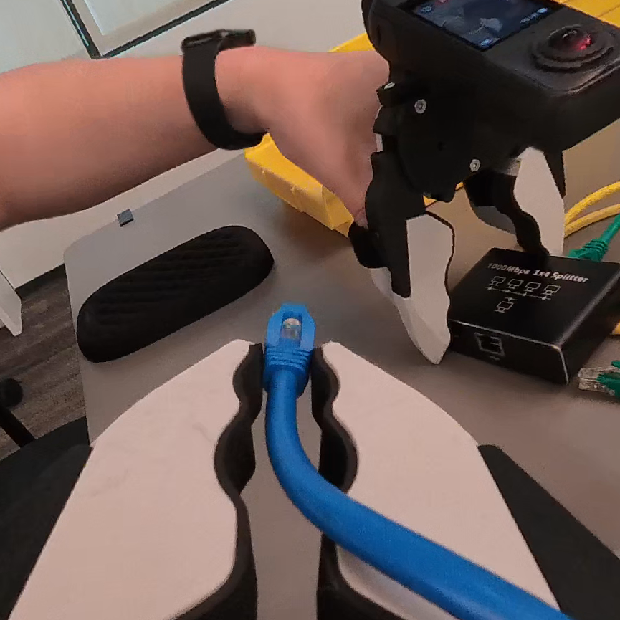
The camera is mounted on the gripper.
How much further away from here is the spot at pixel (525,14) than the spot at pixel (466,502)? Roughly is fine. Tell me briefly. -> 14 centimetres more distance.
distance camera the spot at pixel (366,150)
Roughly is fine. Tell me briefly. -> Roughly 31 centimetres.
Compared with the spot at pixel (3,89), is the spot at pixel (193,272) farther from the camera? -> Yep
Is the spot at pixel (157,472) set back farther from the camera than the spot at pixel (612,613)? -> Yep
